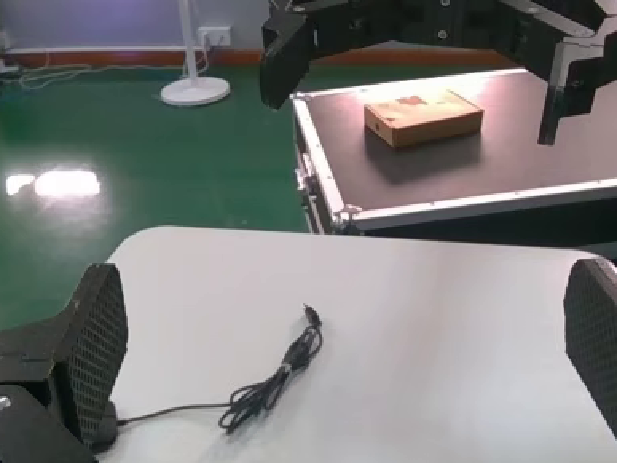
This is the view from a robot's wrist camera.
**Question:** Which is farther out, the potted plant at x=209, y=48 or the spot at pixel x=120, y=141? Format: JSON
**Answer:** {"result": null}

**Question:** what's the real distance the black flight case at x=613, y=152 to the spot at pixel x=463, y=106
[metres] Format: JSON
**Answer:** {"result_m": 0.4}

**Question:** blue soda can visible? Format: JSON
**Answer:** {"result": false}

